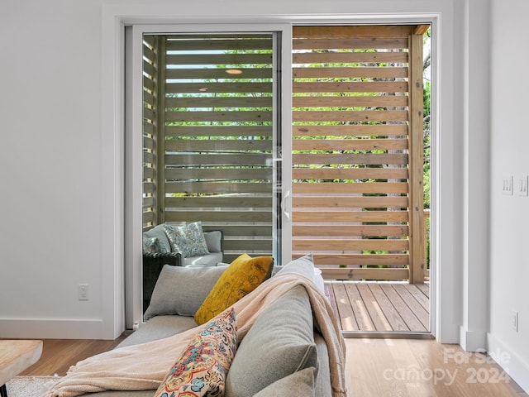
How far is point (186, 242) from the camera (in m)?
3.80
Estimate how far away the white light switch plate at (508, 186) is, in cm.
304.7
